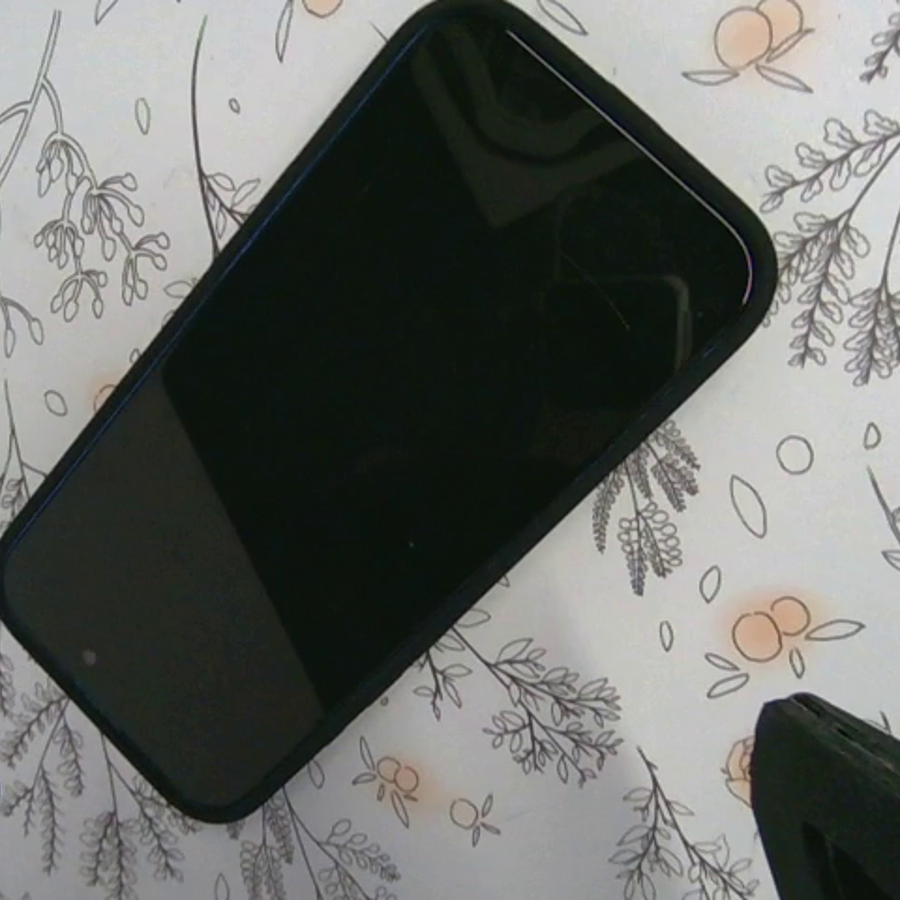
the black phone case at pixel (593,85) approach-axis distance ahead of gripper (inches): 2.8
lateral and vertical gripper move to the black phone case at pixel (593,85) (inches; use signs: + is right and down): [+1.4, -2.7]
